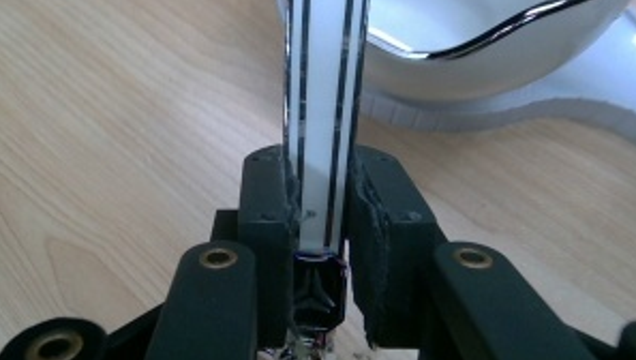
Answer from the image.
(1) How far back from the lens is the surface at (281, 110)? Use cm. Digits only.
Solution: 22.5
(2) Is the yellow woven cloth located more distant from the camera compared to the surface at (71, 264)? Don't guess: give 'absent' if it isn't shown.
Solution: absent
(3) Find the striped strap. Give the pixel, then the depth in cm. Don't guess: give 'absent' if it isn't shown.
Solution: (326, 86), 8.8 cm
